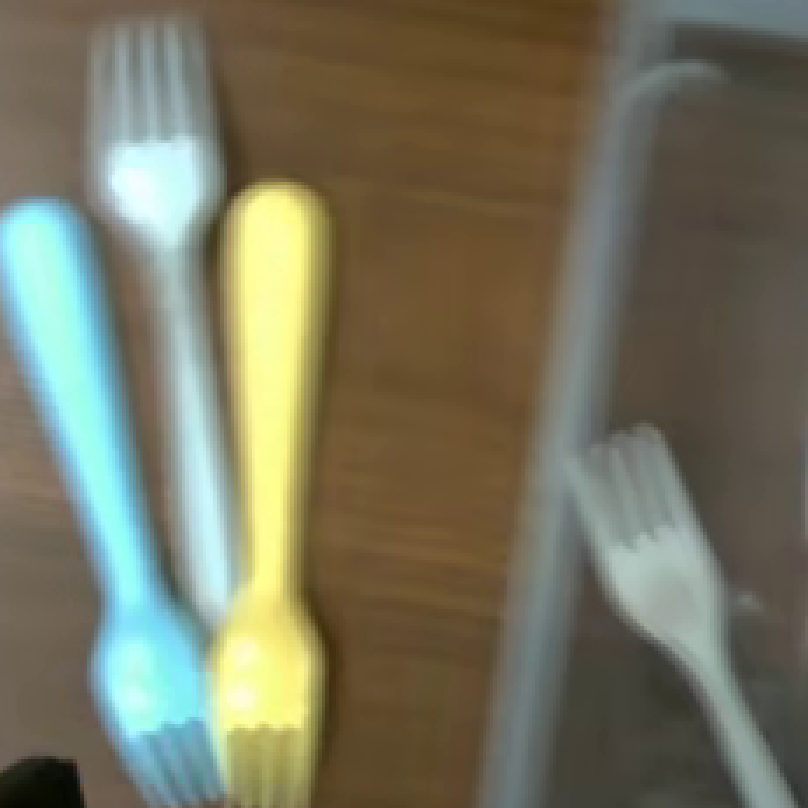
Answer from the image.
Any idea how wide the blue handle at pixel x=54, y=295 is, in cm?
2.1 cm
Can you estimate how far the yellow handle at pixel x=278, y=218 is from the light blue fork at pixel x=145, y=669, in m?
0.118 m
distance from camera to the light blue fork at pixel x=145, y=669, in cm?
28.4 cm
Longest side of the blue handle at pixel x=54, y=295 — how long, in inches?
4.1 in
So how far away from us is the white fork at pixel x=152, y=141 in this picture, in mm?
290 mm
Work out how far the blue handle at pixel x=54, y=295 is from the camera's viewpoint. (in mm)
285 mm
